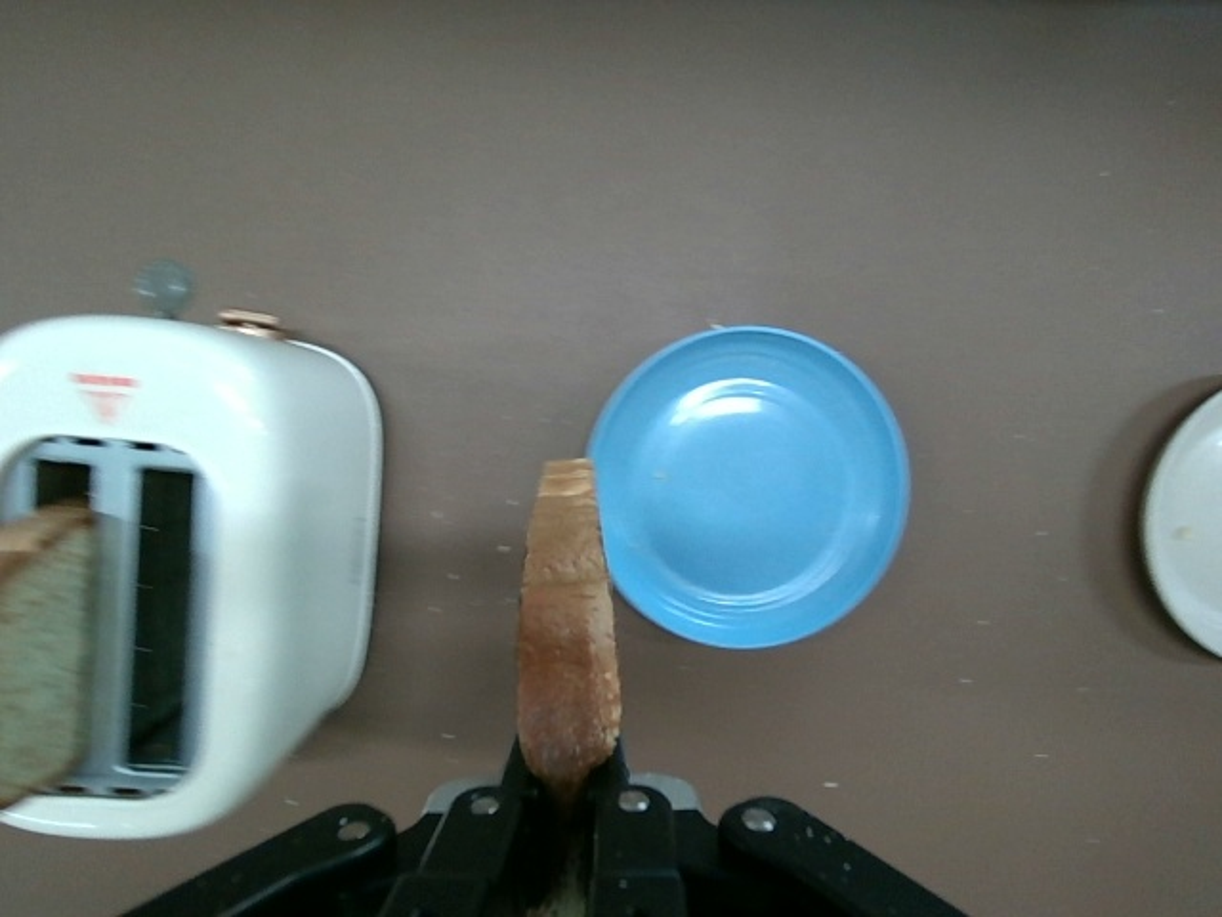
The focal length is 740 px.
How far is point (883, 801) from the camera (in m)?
0.500
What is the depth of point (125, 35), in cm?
43.7
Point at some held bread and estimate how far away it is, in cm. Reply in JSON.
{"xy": [569, 652], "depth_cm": 12.6}
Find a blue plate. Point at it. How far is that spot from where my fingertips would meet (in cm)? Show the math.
Where the fingertips would meet: at (571, 746), depth ≈ 16.4 cm
Blue plate: at (745, 488), depth ≈ 47.2 cm
Ahead = object depth − fingertip depth = 47.2 − 16.4 = 30.8 cm
Right of the fingertips ≈ 9.2 cm
Down from the fingertips ≈ -4.9 cm
Distance = √(ahead² + right² + down²) = √(30.8² + 9.2² + (-4.9)²) = 32.5 cm
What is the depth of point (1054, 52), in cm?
46.9
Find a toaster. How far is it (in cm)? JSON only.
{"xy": [270, 575], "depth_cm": 31.3}
